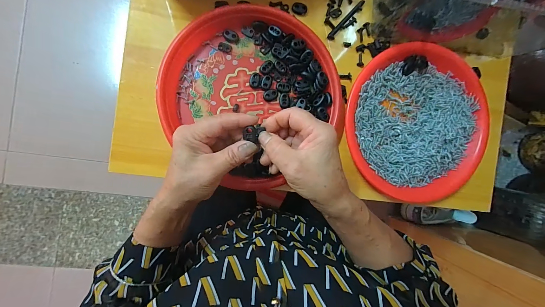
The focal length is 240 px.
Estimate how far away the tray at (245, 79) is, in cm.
32.9
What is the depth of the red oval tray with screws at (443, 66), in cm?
35.8
